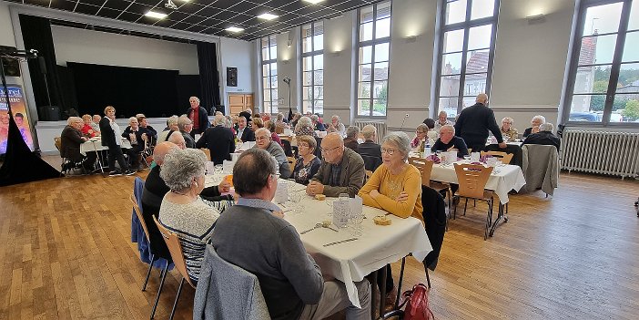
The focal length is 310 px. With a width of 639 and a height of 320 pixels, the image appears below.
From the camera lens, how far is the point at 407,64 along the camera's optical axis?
8812 mm

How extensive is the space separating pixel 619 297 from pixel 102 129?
8363 millimetres

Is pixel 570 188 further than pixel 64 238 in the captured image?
Yes

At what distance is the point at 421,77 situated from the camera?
8.55 meters

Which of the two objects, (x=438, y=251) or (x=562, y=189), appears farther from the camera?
(x=562, y=189)

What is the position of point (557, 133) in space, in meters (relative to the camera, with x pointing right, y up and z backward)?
(5.09, 0.56, -6.57)

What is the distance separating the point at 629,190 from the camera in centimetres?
537

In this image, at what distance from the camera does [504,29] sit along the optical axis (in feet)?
23.0

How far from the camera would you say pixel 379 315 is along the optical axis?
7.05 ft

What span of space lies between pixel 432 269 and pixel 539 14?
22.0 feet

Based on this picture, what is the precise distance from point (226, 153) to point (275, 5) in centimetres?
569

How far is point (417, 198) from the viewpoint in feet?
7.41

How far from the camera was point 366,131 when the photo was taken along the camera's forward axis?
14.1 ft

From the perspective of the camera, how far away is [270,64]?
13.6m

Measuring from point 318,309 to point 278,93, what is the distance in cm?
1245

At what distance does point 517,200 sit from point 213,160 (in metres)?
4.97

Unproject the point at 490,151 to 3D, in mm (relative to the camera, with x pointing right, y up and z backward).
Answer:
(2655, 127, -4781)

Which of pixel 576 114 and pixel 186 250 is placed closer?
pixel 186 250

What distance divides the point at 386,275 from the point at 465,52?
7604mm

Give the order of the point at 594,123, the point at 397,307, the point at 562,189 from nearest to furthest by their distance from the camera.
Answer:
the point at 397,307
the point at 562,189
the point at 594,123

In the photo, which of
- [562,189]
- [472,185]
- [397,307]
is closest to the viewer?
[397,307]

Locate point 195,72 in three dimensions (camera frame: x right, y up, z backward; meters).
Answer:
(-5.46, 3.84, -13.52)

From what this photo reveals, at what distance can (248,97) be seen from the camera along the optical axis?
14.4 meters
